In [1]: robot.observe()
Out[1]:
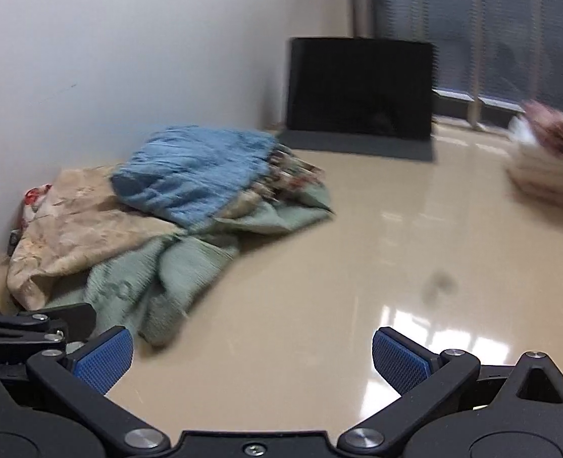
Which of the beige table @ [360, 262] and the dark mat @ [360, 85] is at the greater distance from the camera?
The dark mat
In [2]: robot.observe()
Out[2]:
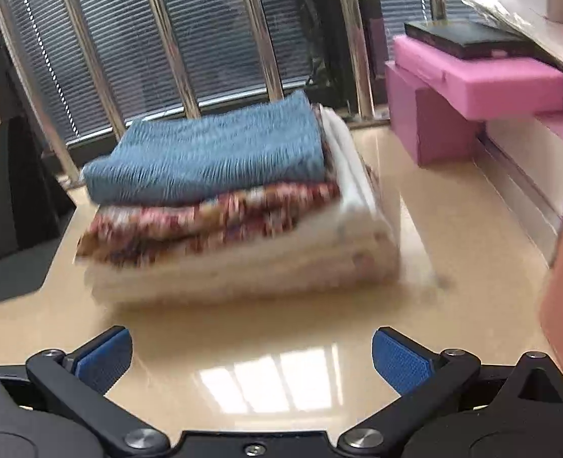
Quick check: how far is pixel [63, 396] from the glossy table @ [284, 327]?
22.9 centimeters
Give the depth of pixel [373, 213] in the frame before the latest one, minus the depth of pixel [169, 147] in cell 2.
9.0 centimeters
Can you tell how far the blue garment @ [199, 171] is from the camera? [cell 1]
40.8 centimeters
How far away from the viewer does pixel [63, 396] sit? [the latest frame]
6.1 centimeters
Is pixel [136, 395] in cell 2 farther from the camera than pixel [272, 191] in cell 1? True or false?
False
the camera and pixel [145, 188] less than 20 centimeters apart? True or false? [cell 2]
False
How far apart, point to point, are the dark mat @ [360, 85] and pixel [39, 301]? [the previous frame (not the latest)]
62.3 centimeters
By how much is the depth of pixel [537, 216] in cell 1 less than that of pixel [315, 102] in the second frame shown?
22.6 centimeters
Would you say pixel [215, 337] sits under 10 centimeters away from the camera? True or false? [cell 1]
False
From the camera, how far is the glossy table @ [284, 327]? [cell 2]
28.2 centimeters
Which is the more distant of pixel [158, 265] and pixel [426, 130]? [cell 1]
Pixel [426, 130]
